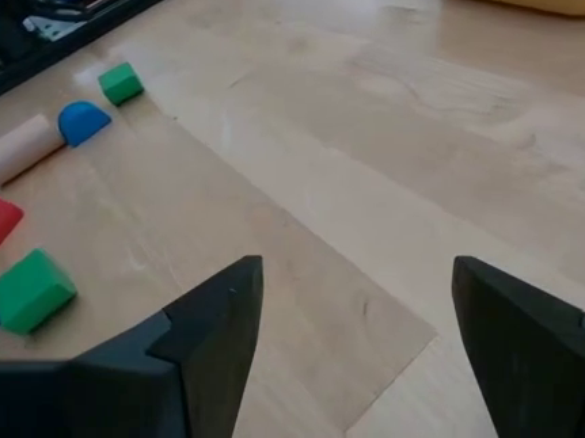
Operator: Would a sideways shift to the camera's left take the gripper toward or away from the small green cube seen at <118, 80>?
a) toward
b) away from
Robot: a) toward
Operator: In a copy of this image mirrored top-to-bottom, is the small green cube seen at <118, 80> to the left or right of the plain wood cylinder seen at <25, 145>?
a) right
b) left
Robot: a) right
